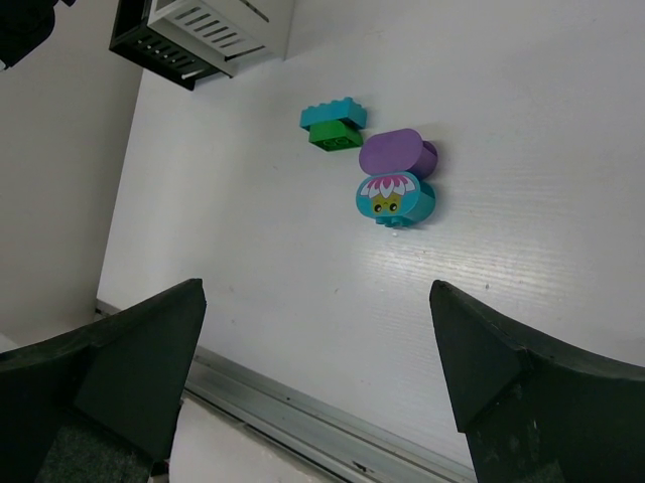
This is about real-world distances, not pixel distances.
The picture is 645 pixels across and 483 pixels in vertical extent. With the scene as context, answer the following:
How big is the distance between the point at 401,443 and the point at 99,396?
0.30m

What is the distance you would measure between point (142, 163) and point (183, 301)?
0.66 m

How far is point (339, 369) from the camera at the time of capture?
37.8 cm

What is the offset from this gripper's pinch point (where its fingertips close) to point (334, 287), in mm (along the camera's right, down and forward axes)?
(9, 29, 247)

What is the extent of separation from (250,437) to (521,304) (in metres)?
0.32

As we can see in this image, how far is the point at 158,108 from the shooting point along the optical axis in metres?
0.70

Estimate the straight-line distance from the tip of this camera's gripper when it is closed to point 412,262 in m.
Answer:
0.21

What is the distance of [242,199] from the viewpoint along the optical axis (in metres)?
0.51

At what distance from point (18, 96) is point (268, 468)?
715 millimetres

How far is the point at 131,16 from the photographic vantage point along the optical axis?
0.53m

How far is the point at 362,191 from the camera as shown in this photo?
354 millimetres

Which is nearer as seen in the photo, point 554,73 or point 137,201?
point 554,73

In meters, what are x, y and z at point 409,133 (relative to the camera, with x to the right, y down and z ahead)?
(0.066, -0.089, 0.334)

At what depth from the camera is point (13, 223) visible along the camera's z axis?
668 mm

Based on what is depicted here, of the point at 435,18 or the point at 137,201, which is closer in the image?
the point at 435,18

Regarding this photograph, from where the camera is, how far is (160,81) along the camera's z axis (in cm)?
70.9

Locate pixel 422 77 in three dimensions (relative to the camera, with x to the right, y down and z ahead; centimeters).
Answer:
(8.6, -15.2, 37.1)

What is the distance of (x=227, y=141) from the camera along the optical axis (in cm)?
55.1

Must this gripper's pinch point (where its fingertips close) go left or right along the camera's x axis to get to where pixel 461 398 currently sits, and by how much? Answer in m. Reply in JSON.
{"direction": "right", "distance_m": 0.043}

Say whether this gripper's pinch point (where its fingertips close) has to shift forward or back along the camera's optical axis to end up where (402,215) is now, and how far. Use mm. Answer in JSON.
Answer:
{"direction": "forward", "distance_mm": 178}

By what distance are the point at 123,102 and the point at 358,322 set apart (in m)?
0.70

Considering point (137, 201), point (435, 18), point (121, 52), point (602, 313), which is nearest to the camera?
point (602, 313)

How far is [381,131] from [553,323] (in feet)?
0.75

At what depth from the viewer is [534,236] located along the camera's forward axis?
29.0 centimetres

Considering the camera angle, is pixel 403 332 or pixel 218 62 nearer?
pixel 403 332

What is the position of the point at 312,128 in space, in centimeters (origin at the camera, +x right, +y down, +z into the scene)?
(-1.9, -11.3, 40.6)

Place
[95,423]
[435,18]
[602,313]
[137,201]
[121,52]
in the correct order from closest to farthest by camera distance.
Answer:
[95,423] < [602,313] < [435,18] < [121,52] < [137,201]
